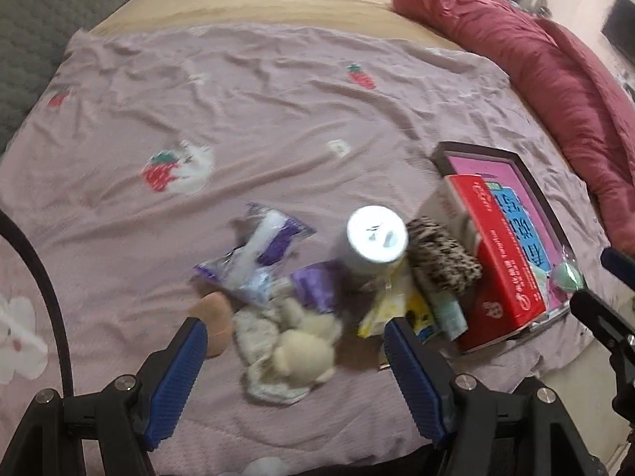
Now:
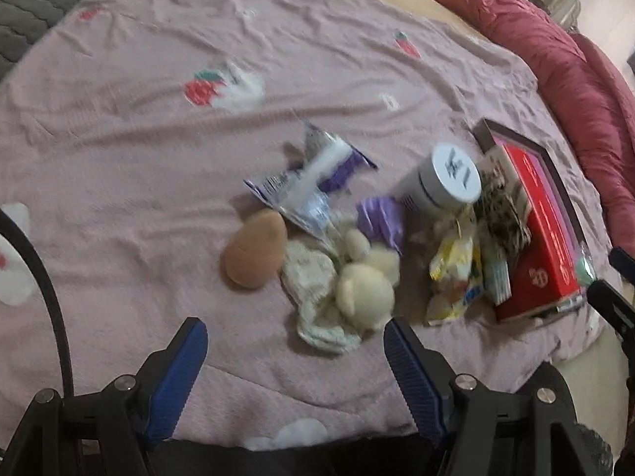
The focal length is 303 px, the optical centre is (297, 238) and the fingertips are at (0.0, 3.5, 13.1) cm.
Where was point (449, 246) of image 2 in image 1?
[379, 303]
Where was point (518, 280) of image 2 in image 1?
[475, 314]
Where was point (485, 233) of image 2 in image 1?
[425, 280]
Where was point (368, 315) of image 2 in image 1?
[305, 373]
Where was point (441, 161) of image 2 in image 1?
[359, 227]
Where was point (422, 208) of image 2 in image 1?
[354, 270]
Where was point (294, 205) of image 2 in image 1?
[237, 282]
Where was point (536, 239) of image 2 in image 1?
[488, 271]
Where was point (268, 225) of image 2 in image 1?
[210, 307]
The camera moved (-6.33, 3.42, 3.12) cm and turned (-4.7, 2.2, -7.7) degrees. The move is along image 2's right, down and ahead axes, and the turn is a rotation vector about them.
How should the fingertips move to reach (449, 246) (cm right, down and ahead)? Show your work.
Same point in image 1: (379, 303)
Lens distortion: too large to triangulate
Estimated depth ≈ 20.4 cm
Right of the camera ≈ 11.2 cm
Down from the camera ≈ 0.6 cm
Offset = (right, down, depth) − fingertips = (11.2, 0.6, 20.4) − (0.0, 3.5, 13.1) = (11.2, -2.9, 7.3) cm
Would the fingertips close on that exact spot? no
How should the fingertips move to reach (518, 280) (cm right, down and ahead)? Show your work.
Same point in image 1: (475, 314)
Lens distortion: too large to triangulate
Estimated depth ≈ 24.2 cm
Right of the camera ≈ 22.2 cm
Down from the camera ≈ 4.3 cm
Offset = (right, down, depth) − fingertips = (22.2, 4.3, 24.2) − (0.0, 3.5, 13.1) = (22.2, 0.8, 11.1) cm
Would the fingertips close on that exact spot? no
